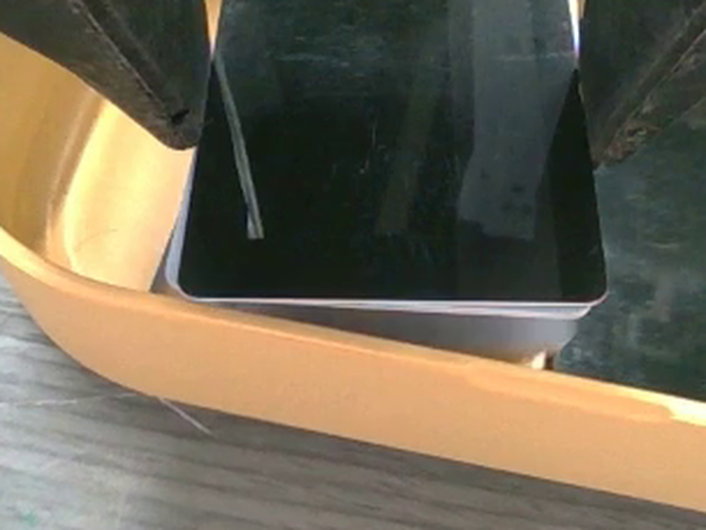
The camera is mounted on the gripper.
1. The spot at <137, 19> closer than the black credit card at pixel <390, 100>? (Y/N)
Y
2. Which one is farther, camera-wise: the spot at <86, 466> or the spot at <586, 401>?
Looks like the spot at <86, 466>.
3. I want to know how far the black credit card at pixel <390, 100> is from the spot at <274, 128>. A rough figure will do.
It comes to 17 mm.
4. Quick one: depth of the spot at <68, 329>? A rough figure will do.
About 142 mm from the camera.
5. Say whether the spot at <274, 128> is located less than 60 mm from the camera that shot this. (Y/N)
N
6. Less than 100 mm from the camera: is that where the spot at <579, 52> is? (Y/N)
N
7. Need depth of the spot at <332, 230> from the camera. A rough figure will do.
Depth: 131 mm.
